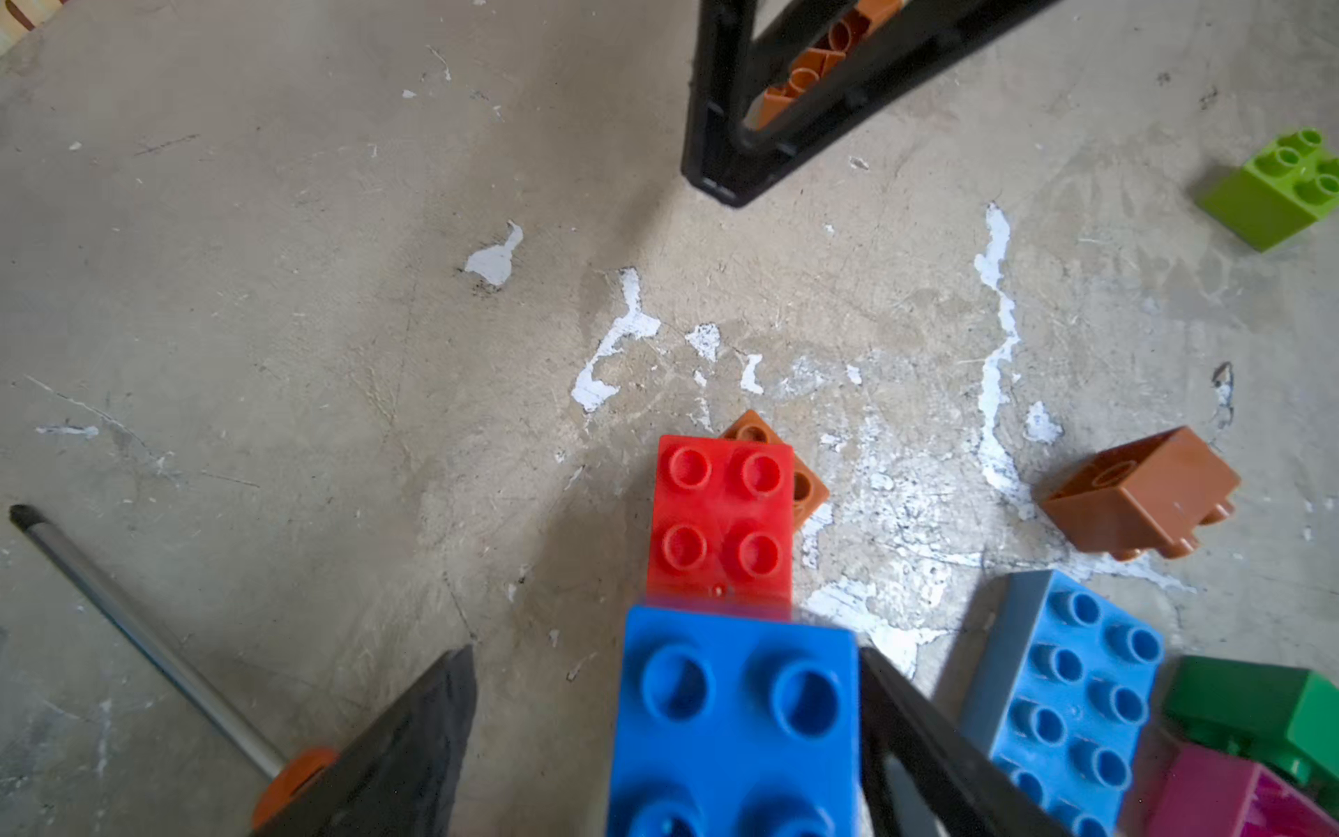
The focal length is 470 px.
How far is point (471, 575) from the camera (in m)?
0.161
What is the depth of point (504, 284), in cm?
19.9
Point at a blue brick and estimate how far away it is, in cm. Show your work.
Location: (736, 748)
Edges: (618, 720), (857, 736)
Apparent span = sqrt((857 - 618)^2 + (736 - 720)^2) = 240 px
Real span ≈ 3.1 cm
Distance from the camera = focal length * real span / apparent span = 470 * 3.1 / 240 = 6.1 cm
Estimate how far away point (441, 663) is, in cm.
8.6
